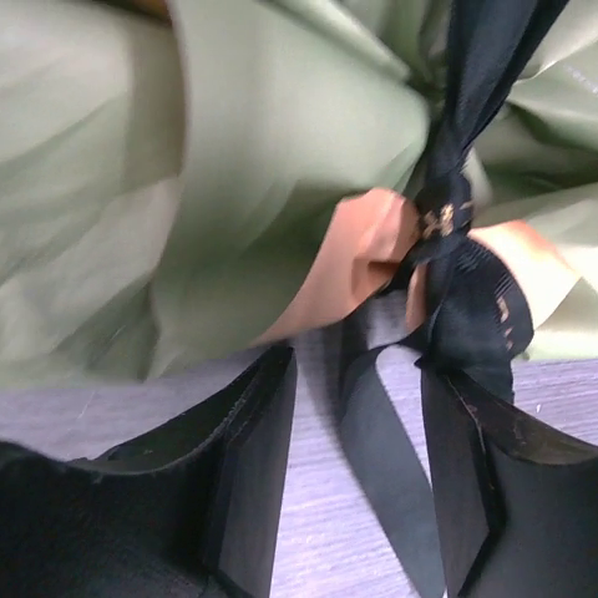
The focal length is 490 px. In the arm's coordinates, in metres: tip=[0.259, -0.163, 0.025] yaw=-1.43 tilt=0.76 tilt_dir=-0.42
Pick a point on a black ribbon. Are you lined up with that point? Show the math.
Black ribbon: at (475, 329)
Where the gripper would land if lowered straight down: (339, 348)
Error right in the image ≈ 0.012 m
Error up in the image ≈ 0.020 m
Image right, in the arm's axes = (cos(yaw), sin(yaw)) = (cos(-1.43), sin(-1.43)) = (0.140, -0.990)
Image up, in the arm's axes = (-sin(yaw), cos(yaw)) = (0.990, 0.140)
Move = error right × image right + error up × image up = 0.012 × (0.140, -0.990) + 0.020 × (0.990, 0.140) = (0.021, -0.009) m
Goal = tip + move = (0.259, -0.163) + (0.021, -0.009) = (0.280, -0.172) m
Length of the move = √(0.021² + (-0.009)²) = 0.023 m
Lined up (within 0.02 m)? 0.023 ≥ 0.02, so no
